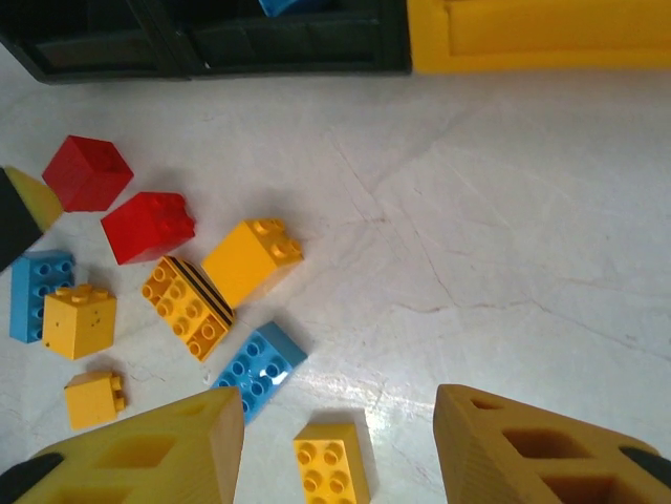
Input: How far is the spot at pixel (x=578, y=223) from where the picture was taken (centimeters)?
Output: around 18.5 cm
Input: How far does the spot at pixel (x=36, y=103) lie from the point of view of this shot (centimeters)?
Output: around 30.9 cm
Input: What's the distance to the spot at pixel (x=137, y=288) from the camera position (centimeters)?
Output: around 28.9 cm
